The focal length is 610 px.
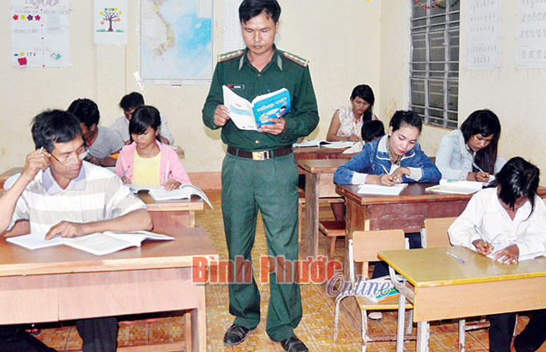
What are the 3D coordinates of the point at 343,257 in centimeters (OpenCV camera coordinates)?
(54, 63, 475)

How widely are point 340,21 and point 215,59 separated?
157 centimetres

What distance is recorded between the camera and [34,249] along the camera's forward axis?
7.16 ft

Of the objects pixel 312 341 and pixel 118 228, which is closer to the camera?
pixel 118 228

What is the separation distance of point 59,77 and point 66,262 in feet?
17.4

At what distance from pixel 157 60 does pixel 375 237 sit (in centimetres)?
463

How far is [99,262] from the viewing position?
206 centimetres

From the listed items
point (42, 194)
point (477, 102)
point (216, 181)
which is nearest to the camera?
point (42, 194)

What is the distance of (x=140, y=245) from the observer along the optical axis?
2.25m

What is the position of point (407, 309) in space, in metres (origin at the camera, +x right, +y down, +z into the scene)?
(0.71, 0.71, 3.25)

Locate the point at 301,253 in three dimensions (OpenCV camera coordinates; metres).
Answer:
(0.22, 0.60, 4.76)

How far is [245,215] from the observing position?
3060 mm

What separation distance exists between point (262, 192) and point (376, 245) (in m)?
0.61

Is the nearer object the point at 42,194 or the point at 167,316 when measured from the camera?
the point at 42,194

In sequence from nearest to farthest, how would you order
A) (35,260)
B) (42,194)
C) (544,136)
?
(35,260)
(42,194)
(544,136)

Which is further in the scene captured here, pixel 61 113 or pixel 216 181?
pixel 216 181

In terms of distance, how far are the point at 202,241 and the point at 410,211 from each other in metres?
1.55

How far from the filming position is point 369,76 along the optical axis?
7417mm

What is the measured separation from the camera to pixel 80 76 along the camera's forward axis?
6913 millimetres

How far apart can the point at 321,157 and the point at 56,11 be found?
3.49 m

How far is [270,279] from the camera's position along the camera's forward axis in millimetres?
3058

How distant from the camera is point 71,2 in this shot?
22.1ft

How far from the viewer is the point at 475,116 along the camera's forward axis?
381 centimetres
